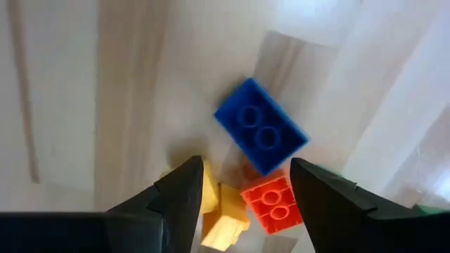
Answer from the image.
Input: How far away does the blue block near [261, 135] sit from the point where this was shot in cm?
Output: around 12.9 cm
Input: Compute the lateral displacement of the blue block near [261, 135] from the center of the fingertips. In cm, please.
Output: 0.8 cm right
